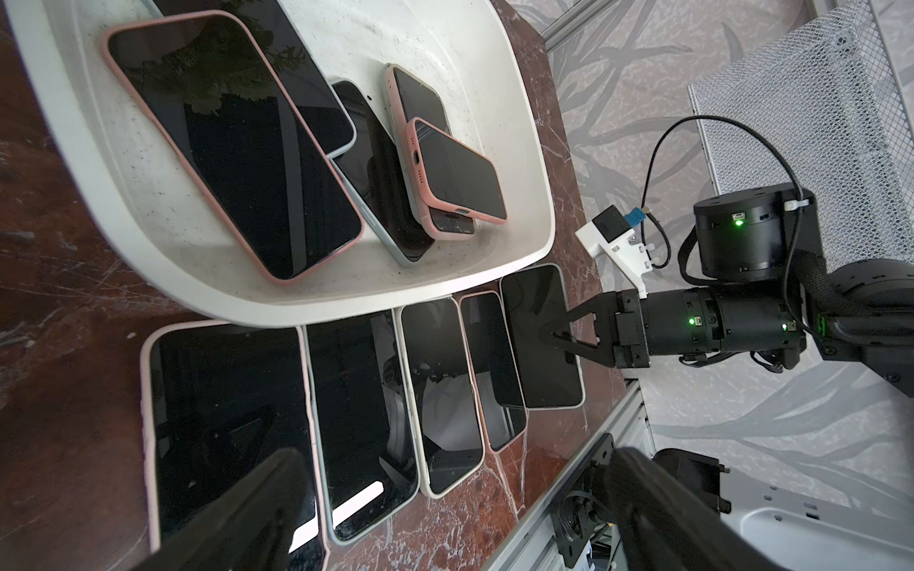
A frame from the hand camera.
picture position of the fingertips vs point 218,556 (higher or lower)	higher
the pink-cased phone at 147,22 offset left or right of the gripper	16.4 cm to the left
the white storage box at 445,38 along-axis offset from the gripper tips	38.0 cm
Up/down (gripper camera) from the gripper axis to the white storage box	up
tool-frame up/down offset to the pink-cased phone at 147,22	12.8 cm up
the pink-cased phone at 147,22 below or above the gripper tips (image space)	above
